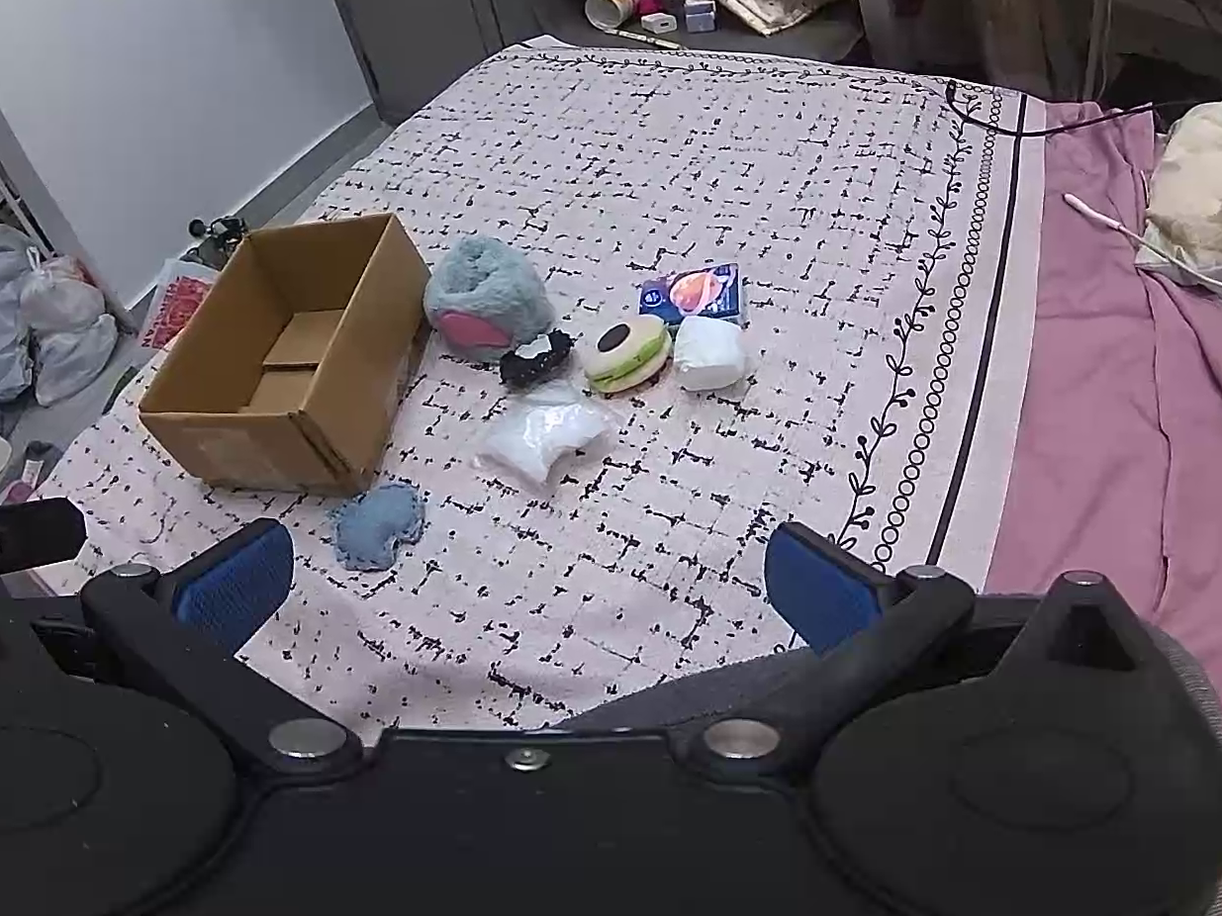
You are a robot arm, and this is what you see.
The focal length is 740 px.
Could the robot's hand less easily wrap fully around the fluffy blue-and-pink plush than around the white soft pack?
yes

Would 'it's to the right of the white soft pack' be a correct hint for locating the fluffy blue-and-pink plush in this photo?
no

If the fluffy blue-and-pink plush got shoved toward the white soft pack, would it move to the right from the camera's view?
yes

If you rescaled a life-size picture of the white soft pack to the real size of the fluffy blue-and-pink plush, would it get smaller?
no

